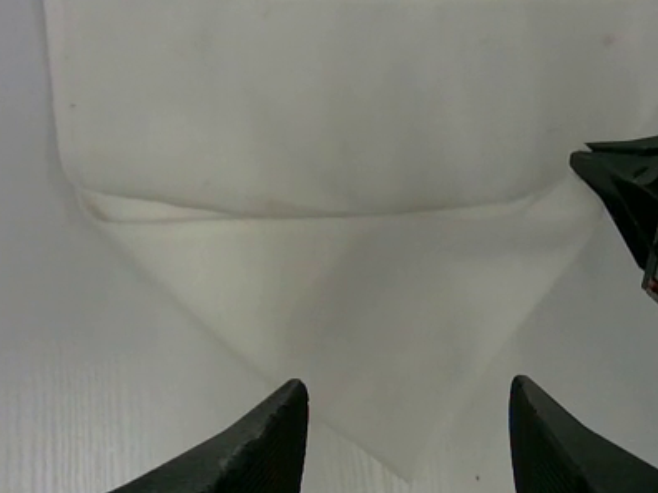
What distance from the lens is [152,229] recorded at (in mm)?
385

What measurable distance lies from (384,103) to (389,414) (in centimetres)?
19.6

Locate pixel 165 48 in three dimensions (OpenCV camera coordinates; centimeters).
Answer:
(-9.4, -11.4, 40.5)

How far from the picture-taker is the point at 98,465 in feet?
1.172

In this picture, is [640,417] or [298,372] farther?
[640,417]

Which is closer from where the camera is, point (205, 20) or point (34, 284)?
point (34, 284)

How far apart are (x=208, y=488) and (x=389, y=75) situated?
14.83 inches

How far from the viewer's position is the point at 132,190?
15.21 inches

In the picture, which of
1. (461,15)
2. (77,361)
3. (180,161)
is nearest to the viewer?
(77,361)

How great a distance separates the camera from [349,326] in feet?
1.295

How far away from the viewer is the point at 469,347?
406mm

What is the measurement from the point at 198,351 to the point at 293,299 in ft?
0.201

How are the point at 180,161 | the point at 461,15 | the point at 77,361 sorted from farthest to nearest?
the point at 461,15 > the point at 180,161 > the point at 77,361

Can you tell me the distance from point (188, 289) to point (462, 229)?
0.174 meters

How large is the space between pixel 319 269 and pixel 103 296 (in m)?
0.121

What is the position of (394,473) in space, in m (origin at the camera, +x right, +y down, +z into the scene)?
(0.040, 0.138, 0.384)

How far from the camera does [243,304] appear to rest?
1.266 ft

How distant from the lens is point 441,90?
1.424 feet

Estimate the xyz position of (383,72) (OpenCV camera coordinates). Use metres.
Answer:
(0.036, -0.112, 0.428)

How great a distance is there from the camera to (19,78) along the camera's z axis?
38.7cm

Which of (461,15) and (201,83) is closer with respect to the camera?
(201,83)

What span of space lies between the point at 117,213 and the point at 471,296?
217 millimetres

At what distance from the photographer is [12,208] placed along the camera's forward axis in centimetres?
37.4
